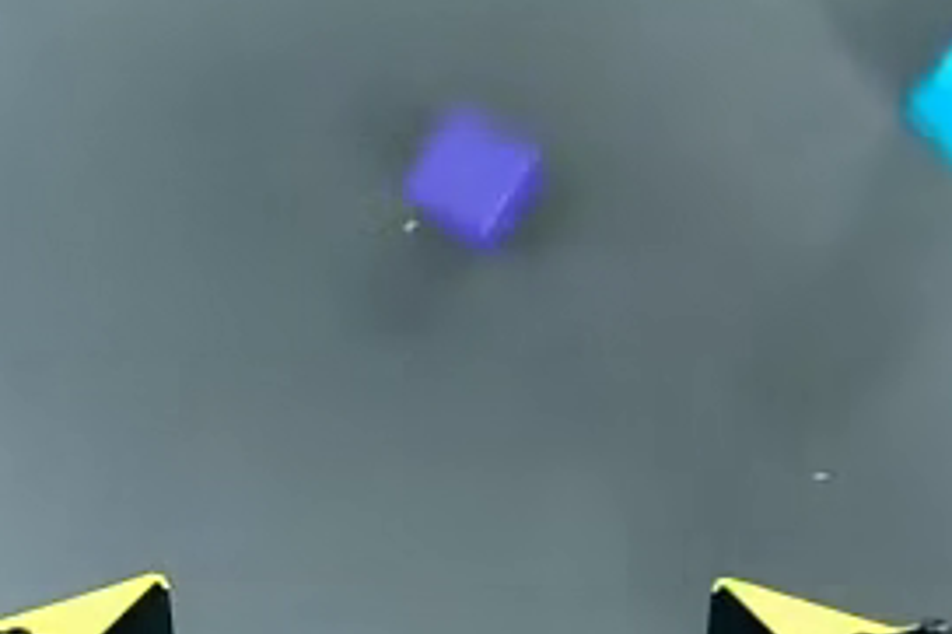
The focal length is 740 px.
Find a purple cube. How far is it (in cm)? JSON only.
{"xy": [477, 180], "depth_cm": 21.4}
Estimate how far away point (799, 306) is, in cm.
22.0
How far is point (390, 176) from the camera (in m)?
0.251
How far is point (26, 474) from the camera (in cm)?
27.4
